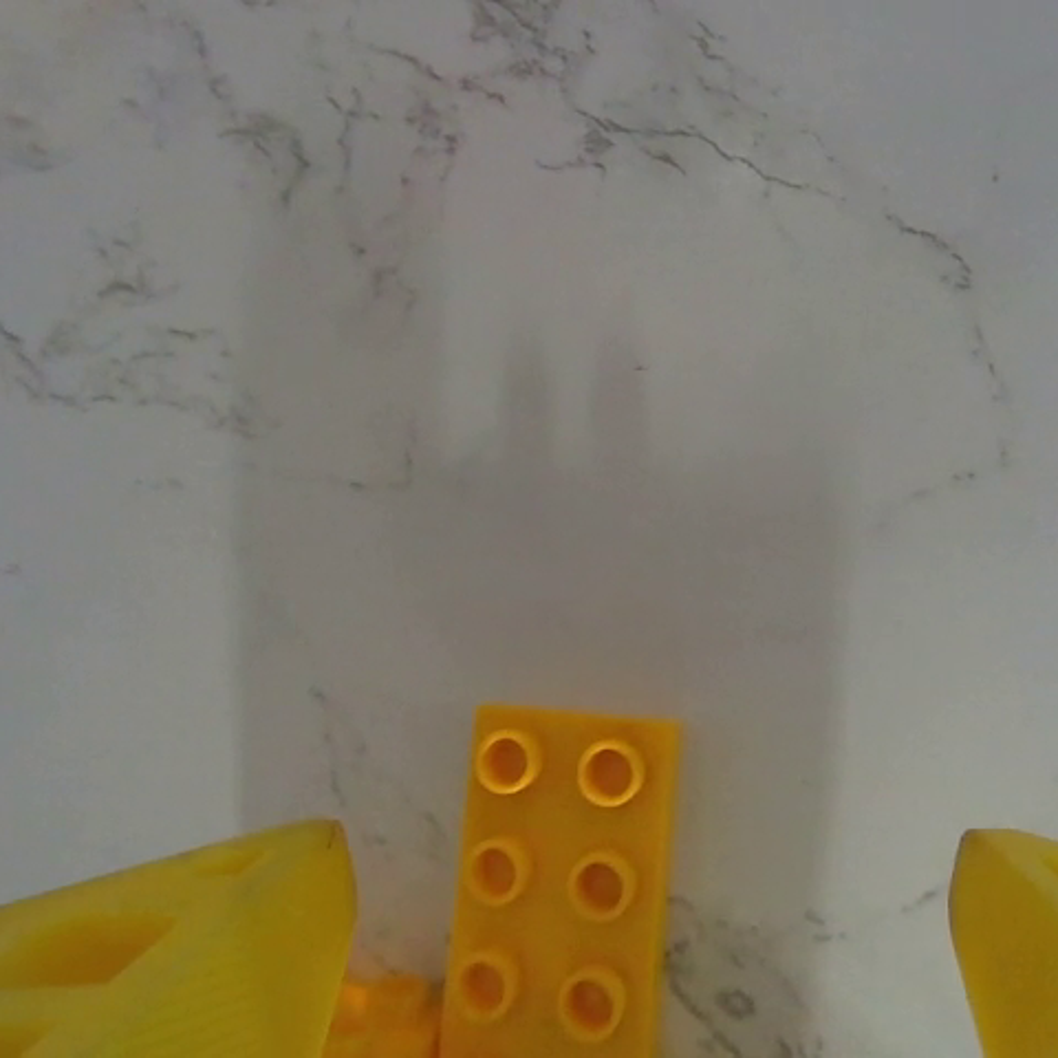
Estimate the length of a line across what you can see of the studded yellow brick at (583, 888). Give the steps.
True size ≈ 3.0 cm
Edge pixels: (459, 880), (666, 894)
Size in the image = √((666 - 459)² + (894 - 880)²) = 207 px
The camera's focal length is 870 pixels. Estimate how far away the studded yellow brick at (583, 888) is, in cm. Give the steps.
Distance = focal length · true size / size in the image = 870 · 3.0 / 207 = 12.6 cm
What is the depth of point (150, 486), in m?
0.168
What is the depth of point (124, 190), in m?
0.183
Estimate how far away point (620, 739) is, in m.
0.129
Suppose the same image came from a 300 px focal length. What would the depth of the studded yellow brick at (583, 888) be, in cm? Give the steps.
Distance = focal length · true size / size in the image = 300 · 3.0 / 207 = 4.3 cm
